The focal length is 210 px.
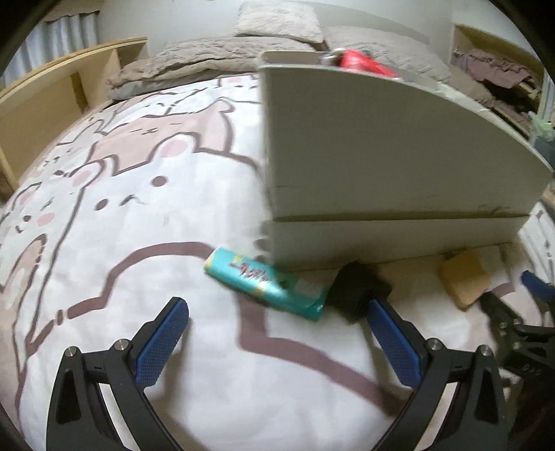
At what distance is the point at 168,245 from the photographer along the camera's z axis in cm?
15.1

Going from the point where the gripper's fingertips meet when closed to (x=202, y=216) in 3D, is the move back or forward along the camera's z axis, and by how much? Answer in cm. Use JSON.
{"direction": "forward", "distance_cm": 4.1}

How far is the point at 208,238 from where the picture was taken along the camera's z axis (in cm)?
15.6

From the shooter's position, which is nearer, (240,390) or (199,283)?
(240,390)

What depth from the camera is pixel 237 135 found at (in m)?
0.272

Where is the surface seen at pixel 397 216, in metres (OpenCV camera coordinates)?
(0.068, -0.012, 0.104)

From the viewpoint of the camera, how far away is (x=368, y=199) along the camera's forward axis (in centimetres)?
9.4

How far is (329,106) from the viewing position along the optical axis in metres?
0.060

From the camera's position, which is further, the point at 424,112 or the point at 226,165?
the point at 226,165

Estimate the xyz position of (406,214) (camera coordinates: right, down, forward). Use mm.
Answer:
(74, -13, 102)

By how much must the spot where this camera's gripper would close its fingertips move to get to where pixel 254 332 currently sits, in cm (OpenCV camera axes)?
(-1.1, 1.8, -1.9)

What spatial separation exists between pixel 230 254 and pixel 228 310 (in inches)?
1.45

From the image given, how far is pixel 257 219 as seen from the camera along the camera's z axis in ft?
0.554

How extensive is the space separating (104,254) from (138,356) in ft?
0.431

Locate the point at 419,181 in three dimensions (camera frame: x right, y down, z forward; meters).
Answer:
(0.070, -0.027, 0.084)

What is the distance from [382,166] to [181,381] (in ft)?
0.482

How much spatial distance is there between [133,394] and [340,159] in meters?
0.111

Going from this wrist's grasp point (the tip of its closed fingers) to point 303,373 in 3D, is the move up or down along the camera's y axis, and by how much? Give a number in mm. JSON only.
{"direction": "down", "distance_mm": 36}

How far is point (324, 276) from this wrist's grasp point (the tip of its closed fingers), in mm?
34

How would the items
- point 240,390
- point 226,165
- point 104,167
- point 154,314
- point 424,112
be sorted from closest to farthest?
point 424,112 < point 240,390 < point 154,314 < point 226,165 < point 104,167

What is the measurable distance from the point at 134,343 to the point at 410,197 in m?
0.144

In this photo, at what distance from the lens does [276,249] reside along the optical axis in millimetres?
120

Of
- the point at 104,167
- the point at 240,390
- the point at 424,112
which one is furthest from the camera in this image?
the point at 104,167

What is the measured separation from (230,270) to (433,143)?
131 mm

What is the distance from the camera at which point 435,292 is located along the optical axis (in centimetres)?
11.7

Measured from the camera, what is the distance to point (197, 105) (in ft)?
1.271
